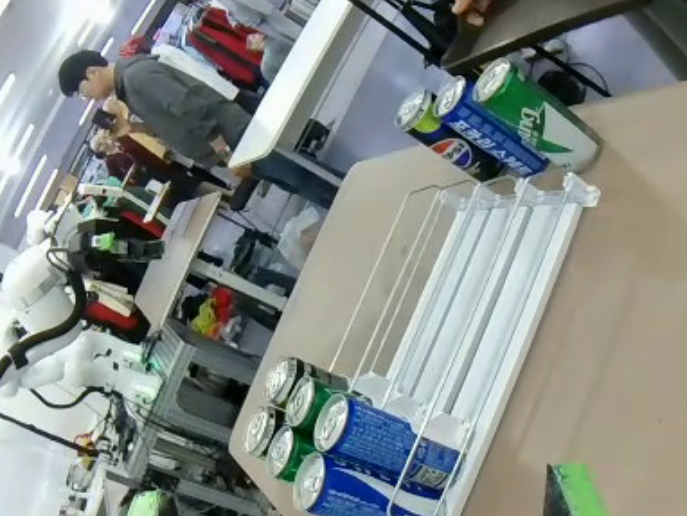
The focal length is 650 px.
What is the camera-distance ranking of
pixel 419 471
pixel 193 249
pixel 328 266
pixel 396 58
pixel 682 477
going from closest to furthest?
1. pixel 682 477
2. pixel 419 471
3. pixel 328 266
4. pixel 193 249
5. pixel 396 58

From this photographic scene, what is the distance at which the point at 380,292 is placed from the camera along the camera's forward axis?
89.4cm

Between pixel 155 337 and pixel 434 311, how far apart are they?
2.359 metres

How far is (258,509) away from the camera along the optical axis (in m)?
2.881

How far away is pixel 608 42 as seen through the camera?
225.4 centimetres

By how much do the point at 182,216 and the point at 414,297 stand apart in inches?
91.71

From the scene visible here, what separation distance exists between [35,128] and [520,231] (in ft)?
14.476

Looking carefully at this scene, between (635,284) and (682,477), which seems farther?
(635,284)

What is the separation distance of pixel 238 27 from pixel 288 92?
8.096 feet

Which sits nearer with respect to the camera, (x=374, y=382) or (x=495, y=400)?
(x=495, y=400)

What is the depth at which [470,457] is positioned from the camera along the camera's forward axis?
1.854ft

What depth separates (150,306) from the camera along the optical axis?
2.765 metres

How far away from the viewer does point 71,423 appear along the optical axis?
293.4 cm

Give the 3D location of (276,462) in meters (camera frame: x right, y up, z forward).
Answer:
(-0.066, -0.194, 0.601)

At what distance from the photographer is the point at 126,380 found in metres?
2.755

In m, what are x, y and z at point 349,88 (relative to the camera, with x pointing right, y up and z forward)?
(0.032, 1.130, 4.280)

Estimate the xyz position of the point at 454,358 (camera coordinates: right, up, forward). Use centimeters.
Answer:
(11.4, -10.4, 66.4)

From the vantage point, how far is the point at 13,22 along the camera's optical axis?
12.709 ft

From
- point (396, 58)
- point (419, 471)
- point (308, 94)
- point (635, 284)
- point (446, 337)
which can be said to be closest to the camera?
point (635, 284)

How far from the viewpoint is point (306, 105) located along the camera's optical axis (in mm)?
2054

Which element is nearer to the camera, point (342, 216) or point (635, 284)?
point (635, 284)

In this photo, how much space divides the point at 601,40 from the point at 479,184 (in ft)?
6.326

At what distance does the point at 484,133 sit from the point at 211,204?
6.689 feet
